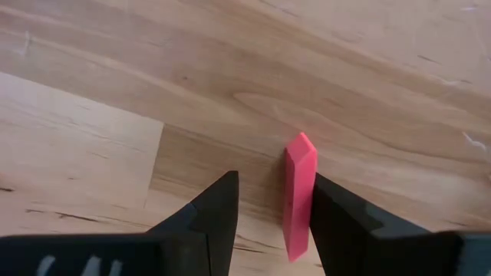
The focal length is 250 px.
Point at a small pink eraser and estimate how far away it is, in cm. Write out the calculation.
Position in the image: (301, 149)
Edges: (297, 258), (301, 133)
Apparent size = sqrt((301 - 297)^2 + (258 - 133)^2) = 125 px
Physical size: about 5.0 cm
Distance = focal length * physical size / apparent size = 250 * 5.0 / 125 = 10.0 cm
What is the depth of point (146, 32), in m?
0.084
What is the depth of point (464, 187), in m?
0.111
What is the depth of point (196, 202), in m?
0.073
